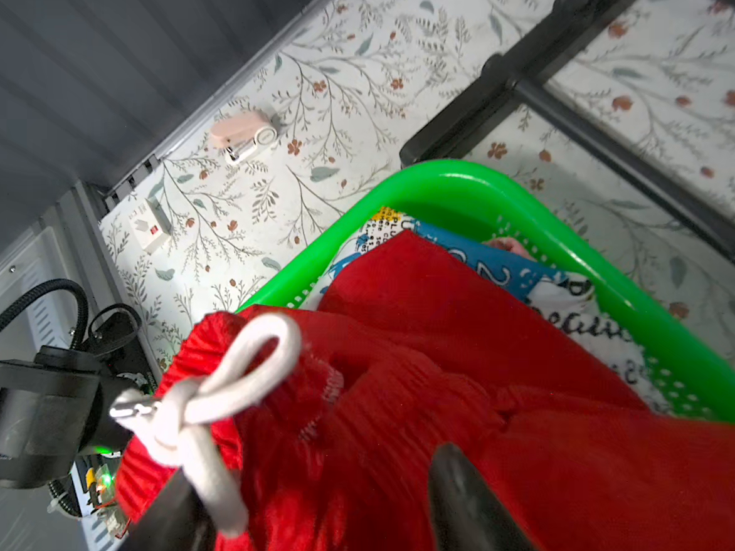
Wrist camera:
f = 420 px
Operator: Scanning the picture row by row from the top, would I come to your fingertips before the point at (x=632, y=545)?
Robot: Yes.
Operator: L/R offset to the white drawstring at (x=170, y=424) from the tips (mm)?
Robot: That's 31 millimetres to the left.
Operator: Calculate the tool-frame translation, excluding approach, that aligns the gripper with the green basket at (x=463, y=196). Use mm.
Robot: Move the gripper 88 millimetres to the right and 22 millimetres down.
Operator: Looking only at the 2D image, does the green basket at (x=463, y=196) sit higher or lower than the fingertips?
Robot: In the 2D image, the green basket at (x=463, y=196) appears higher than the fingertips.
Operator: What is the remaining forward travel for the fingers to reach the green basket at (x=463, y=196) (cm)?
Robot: The green basket at (x=463, y=196): 20.2 centimetres.
